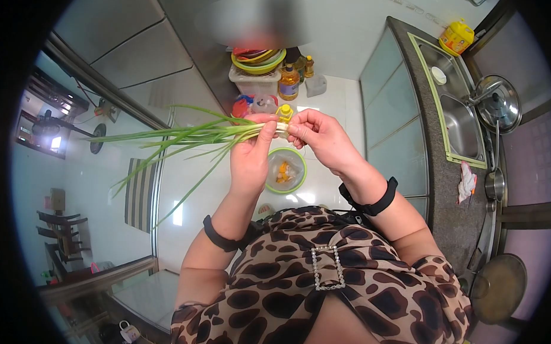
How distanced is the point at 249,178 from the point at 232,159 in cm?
3.7

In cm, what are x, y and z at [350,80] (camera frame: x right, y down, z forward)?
(60.6, -76.9, 129.1)

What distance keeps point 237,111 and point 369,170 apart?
1.154 m

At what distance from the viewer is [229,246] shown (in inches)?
11.47

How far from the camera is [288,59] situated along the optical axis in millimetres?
1033

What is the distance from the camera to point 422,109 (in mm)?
522

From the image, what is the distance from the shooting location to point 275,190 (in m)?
1.009

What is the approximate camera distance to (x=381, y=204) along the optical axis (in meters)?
0.255

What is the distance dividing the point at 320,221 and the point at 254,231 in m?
0.142

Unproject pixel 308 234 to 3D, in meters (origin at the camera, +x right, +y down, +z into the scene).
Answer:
(0.045, 0.086, 0.239)

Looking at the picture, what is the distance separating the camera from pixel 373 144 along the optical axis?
1053mm

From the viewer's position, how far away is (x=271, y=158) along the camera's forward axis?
1056 millimetres

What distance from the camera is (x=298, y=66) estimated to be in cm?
113.3

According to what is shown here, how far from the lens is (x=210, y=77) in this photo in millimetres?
967

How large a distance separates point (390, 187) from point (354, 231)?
0.333 feet

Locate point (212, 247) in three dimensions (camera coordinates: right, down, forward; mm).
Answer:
(-110, 128, 279)

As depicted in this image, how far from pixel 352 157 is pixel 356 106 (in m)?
1.279

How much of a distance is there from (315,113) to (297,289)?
0.794 feet
